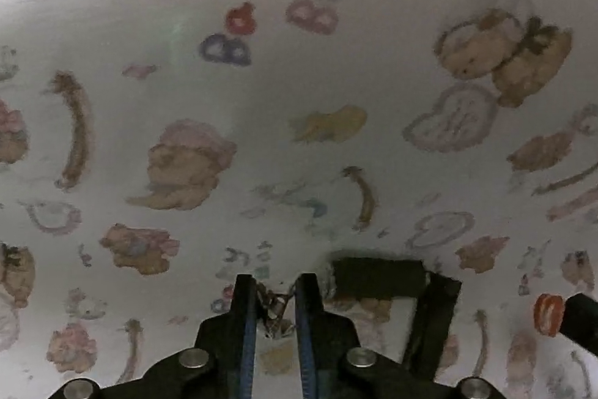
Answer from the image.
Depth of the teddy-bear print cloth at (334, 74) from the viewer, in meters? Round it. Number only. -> 0.08
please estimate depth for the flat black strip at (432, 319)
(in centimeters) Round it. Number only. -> 16
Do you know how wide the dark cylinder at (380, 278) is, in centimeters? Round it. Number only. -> 2
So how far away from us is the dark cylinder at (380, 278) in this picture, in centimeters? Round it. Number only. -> 16
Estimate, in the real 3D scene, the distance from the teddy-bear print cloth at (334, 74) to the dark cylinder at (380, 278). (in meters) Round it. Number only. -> 0.11
